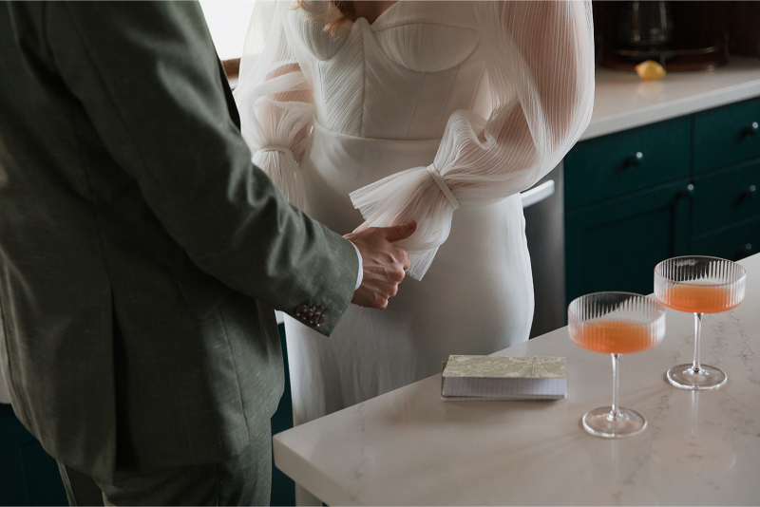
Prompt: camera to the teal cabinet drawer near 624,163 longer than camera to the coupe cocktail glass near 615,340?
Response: Yes.

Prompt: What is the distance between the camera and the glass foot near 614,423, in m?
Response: The camera is 1.339 m from the glass foot near 614,423.

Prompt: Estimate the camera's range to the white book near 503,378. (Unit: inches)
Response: Its depth is about 56.4 in.

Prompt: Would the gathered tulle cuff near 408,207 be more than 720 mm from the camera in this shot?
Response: Yes.

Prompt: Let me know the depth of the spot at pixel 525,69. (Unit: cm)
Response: 153.8 cm or so.

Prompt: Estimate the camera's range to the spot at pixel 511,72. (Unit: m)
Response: Estimated at 1.556 m.

